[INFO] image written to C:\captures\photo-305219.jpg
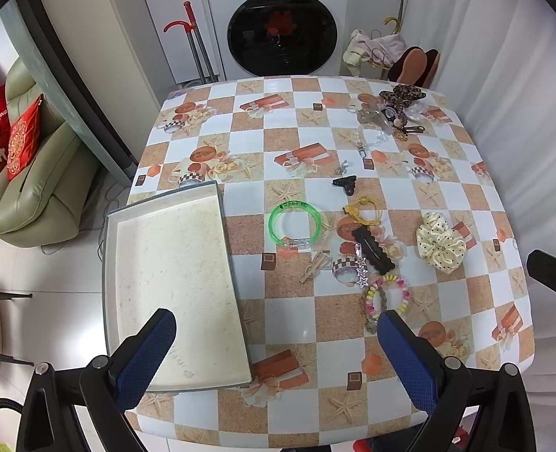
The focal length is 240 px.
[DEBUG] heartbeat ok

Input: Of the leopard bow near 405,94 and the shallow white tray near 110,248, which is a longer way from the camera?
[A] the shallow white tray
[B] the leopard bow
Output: B
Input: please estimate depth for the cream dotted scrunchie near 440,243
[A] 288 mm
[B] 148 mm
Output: A
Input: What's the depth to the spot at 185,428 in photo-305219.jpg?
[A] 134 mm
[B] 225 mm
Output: B
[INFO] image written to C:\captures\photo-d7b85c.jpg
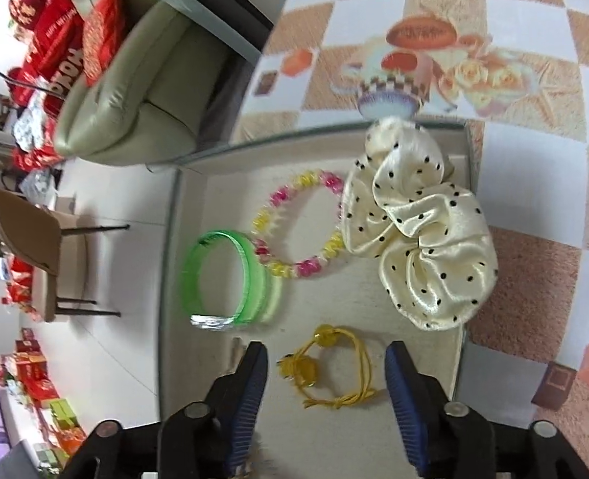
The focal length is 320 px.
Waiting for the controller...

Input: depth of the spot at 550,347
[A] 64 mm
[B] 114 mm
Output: B
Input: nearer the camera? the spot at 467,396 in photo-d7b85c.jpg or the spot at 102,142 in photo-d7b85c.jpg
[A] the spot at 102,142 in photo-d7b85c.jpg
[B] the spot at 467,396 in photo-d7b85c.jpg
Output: B
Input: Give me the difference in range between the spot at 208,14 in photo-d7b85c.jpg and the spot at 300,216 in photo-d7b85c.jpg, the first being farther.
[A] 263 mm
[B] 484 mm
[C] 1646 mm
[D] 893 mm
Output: B
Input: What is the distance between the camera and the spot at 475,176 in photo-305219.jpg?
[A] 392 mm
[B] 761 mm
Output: A
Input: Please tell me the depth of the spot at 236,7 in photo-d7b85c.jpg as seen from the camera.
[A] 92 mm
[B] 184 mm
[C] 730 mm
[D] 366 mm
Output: C
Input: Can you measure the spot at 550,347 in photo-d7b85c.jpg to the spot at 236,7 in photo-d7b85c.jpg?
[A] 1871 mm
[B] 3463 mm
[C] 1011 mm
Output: C
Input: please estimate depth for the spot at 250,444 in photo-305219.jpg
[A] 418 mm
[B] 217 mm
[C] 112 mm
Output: B
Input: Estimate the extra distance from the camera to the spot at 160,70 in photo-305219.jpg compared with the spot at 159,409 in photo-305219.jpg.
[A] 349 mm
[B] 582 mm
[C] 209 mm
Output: B
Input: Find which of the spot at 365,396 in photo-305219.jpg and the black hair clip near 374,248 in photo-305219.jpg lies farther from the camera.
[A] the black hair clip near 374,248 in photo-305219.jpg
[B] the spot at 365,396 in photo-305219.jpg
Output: A
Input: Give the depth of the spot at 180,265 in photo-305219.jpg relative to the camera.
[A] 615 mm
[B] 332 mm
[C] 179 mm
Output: B
